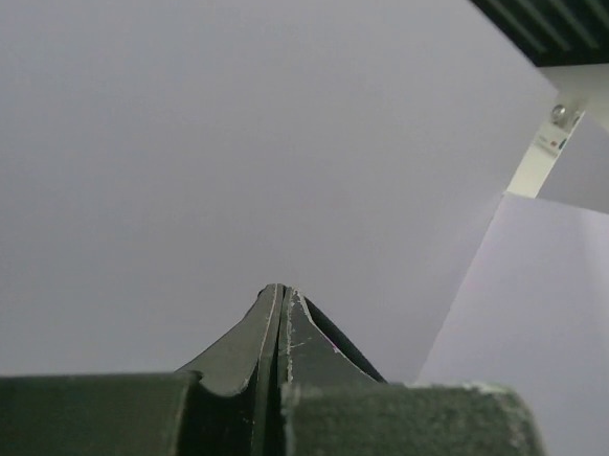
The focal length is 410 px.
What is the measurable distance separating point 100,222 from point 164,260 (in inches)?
4.63

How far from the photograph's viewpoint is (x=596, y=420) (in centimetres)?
77.9

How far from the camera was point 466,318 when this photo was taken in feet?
3.401

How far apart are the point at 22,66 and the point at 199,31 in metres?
0.234

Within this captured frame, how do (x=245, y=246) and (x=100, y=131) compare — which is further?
(x=245, y=246)

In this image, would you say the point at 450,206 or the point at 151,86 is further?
the point at 450,206

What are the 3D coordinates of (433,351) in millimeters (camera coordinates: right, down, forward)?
(345, 332, 1084)

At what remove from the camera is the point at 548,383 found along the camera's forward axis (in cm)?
85.8

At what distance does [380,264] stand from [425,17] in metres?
0.497

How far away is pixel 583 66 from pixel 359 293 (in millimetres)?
2149

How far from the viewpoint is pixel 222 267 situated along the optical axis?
0.730 metres

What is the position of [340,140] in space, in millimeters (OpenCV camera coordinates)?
(67, -161, 755)

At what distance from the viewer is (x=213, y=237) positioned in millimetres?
705

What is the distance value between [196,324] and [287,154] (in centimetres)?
35.0

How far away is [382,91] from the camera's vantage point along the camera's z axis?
2.499 feet

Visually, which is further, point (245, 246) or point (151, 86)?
point (245, 246)

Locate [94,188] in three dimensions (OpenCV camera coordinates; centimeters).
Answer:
(-30.8, -5.8, 59.7)

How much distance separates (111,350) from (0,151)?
0.353 meters

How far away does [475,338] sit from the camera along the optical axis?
1.006m

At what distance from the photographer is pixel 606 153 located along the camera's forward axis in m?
1.097

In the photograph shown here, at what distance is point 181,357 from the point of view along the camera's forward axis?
75.0 cm

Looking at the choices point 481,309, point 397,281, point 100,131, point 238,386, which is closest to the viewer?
point 238,386

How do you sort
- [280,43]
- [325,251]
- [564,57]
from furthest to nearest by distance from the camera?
[564,57]
[325,251]
[280,43]
